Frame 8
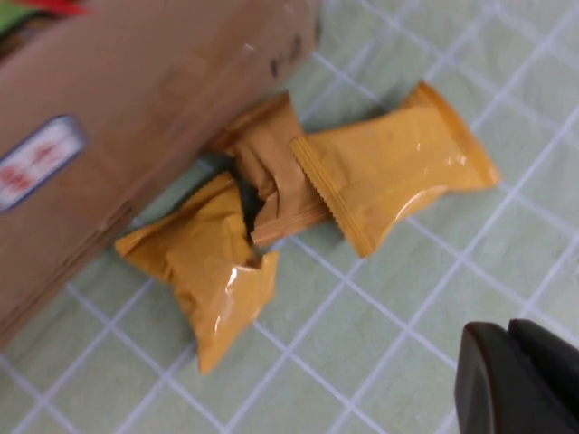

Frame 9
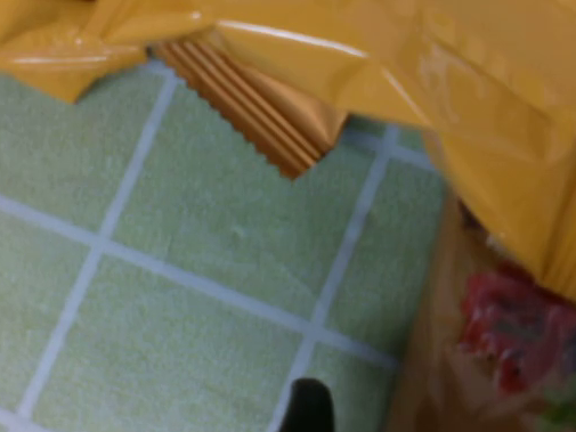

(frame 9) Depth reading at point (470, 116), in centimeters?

12.0 cm

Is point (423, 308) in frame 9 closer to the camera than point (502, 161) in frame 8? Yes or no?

Yes

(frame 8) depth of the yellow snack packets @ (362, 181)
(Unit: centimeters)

29.3 cm

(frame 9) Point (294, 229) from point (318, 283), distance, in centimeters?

1.3 cm

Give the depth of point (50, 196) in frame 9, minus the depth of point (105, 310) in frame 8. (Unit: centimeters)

-14.0 cm

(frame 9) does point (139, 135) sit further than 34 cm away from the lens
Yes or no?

No

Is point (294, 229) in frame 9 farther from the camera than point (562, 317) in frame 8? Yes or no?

No

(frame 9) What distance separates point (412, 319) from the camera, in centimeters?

14.7 cm

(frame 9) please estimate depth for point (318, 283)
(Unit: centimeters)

15.0 cm

